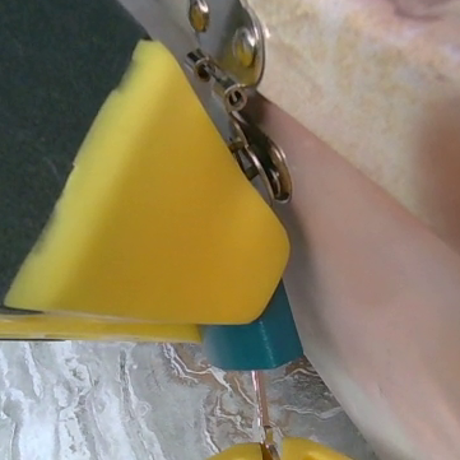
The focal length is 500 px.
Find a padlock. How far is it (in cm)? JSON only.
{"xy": [252, 335], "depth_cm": 8.3}
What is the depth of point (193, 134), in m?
0.06
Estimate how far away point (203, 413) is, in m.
0.16
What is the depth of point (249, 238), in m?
0.07
